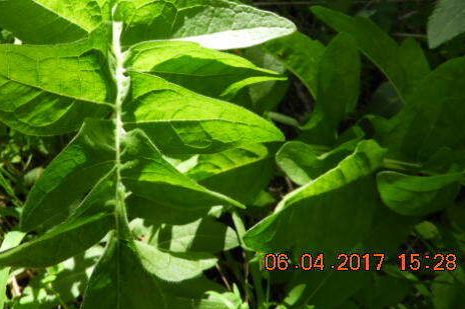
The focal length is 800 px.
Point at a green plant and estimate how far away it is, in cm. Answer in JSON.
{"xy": [99, 84], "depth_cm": 39.9}
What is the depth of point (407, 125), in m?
0.501
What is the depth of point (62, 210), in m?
0.388
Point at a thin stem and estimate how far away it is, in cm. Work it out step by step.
Pixel: (119, 128)
Edge pixels: (117, 22), (119, 236)
Size in the image = √((119 - 117)² + (236 - 22)²) = 214 px
Actual size ≈ 10.7 cm
Distance from the camera = focal length · actual size / size in the image = 800 · 10.7 / 214 = 40.0 cm
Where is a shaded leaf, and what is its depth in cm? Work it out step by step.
Pixel: (197, 20)
Edge pixels: (117, 12), (294, 30)
Size in the image = √((294 - 117)² + (30 - 12)²) = 178 px
Actual size ≈ 9.1 cm
Distance from the camera = focal length · actual size / size in the image = 800 · 9.1 / 178 = 40.9 cm
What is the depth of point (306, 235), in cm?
45.8
